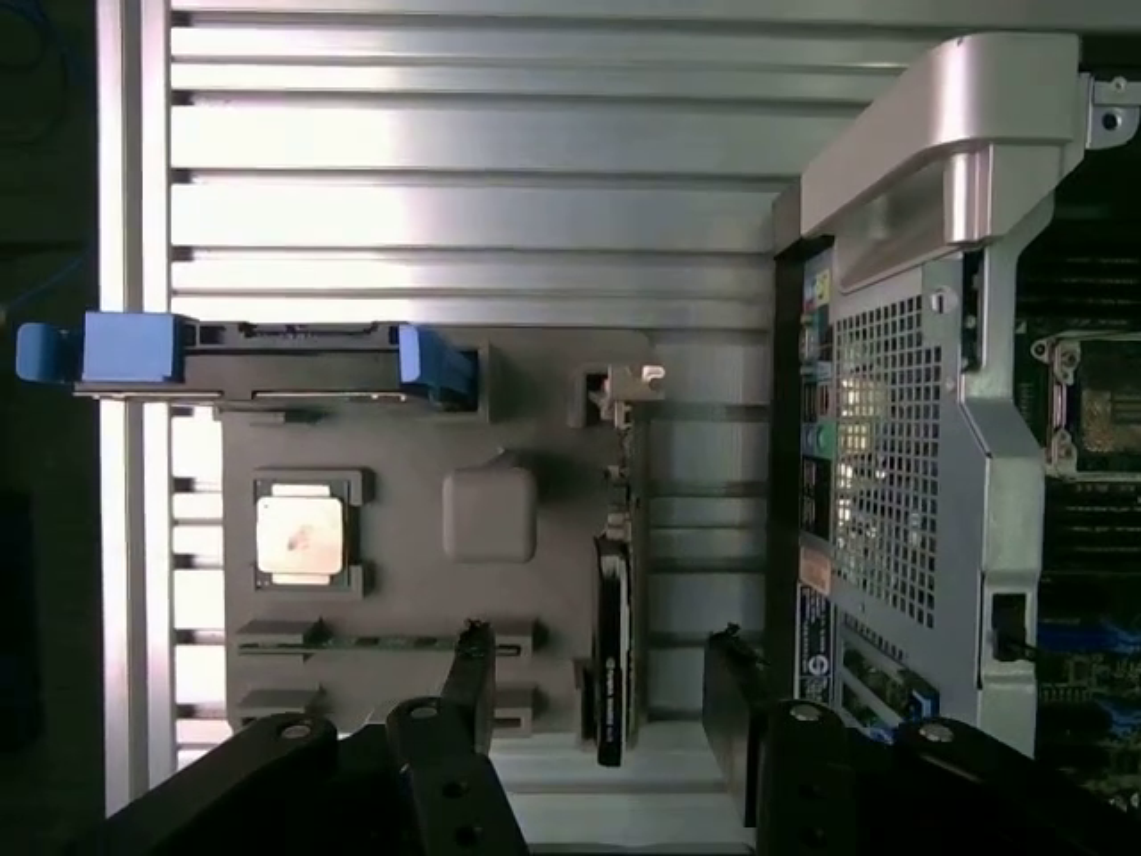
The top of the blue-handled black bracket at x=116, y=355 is 17 centimeters above the table.
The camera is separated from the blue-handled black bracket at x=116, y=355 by 20 centimeters.
